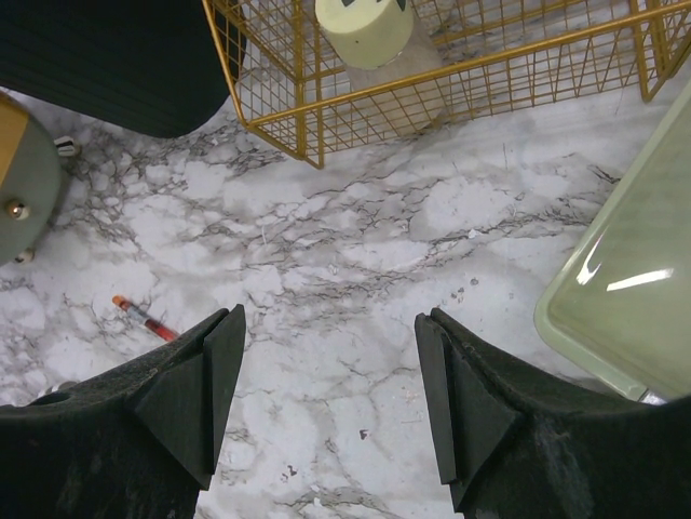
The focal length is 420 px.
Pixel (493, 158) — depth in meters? 0.330 m.
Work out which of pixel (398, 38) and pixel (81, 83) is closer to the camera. Pixel (398, 38).
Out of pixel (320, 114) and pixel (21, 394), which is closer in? Pixel (320, 114).
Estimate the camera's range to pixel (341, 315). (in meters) 0.368 m.
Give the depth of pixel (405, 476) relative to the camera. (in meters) 0.337 m.
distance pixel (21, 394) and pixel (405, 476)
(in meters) 0.506 m.
